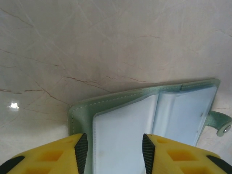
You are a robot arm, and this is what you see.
To grasp the soft grey-green bifold card holder at 145,116, the jaws have to slide right.
The approach-axis offset between the TCP and the soft grey-green bifold card holder at 145,116 is 3.1 cm.
